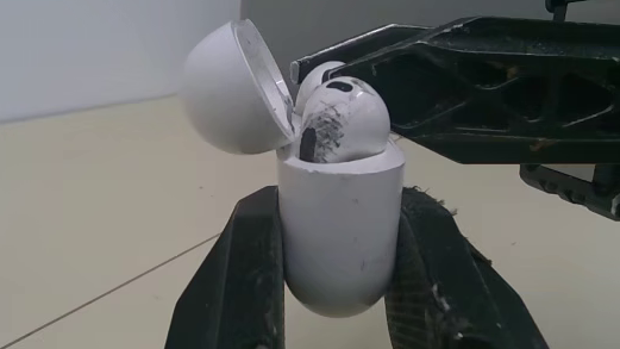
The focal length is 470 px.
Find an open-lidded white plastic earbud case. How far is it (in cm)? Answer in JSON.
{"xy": [340, 207], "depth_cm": 6.8}
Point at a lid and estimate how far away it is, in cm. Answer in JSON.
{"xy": [235, 92], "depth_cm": 6.8}
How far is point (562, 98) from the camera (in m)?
0.082
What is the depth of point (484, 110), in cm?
8.2
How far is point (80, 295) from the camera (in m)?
0.268
